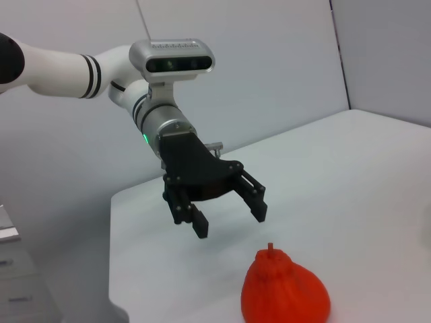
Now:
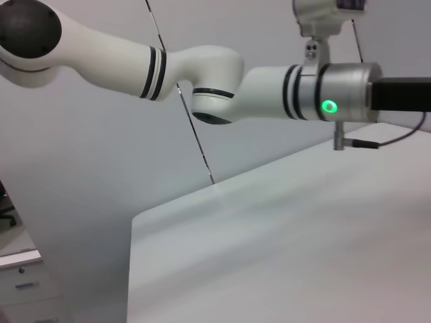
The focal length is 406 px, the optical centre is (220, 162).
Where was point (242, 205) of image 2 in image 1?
hidden
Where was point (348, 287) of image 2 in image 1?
[320, 261]
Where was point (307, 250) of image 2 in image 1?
[282, 228]
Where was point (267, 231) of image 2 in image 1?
[244, 211]
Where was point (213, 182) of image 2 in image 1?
hidden
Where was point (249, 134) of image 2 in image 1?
[228, 117]
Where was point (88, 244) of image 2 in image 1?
[66, 222]
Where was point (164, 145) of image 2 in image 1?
hidden
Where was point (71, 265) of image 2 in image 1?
[48, 242]
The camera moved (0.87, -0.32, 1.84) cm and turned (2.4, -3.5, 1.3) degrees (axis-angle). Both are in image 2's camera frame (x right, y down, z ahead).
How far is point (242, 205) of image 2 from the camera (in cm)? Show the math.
Same point in image 1: hidden, so can't triangulate
Depth by eye ≈ 73.4 cm
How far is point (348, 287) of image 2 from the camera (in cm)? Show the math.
Same point in image 1: (320, 261)
Lens distortion: small
Without the rotation = (320, 261) rotated by (-2.4, 3.5, -1.3) degrees = (351, 278)
Disparity in y = 278 - 287 = -9 px, too small to triangulate
Depth by eye ≈ 43.6 cm
